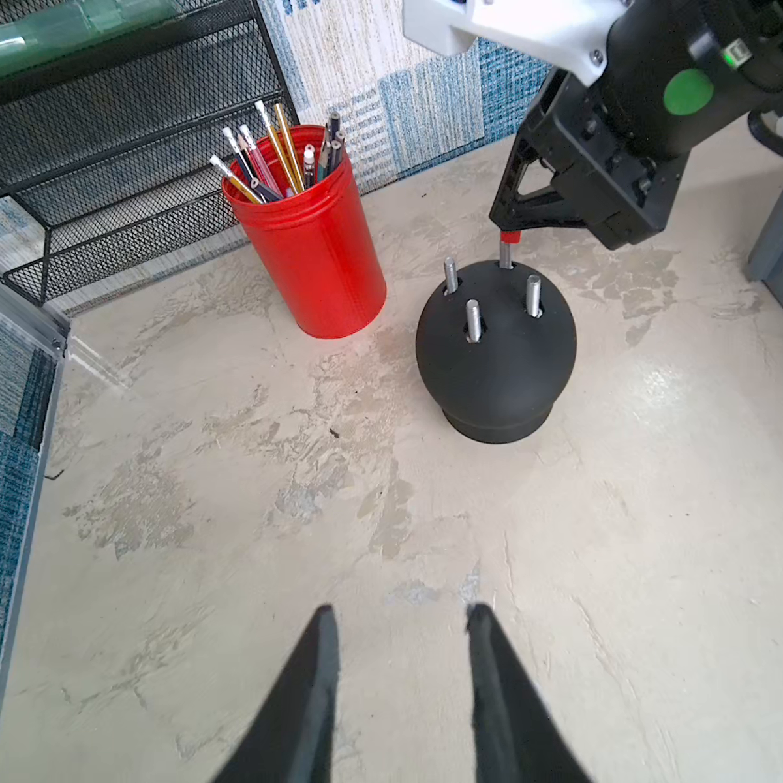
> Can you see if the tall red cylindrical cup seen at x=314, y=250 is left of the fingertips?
yes
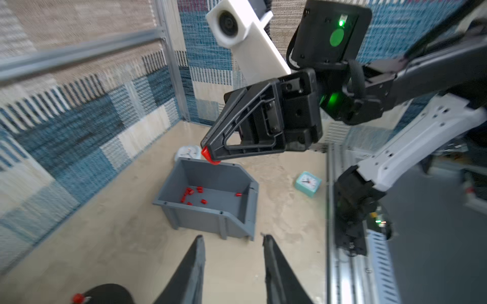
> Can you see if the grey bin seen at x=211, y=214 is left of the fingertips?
yes
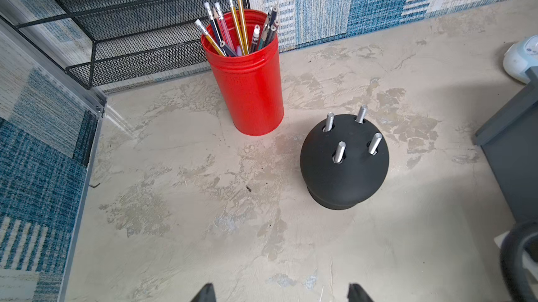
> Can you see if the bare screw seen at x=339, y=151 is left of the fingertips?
no
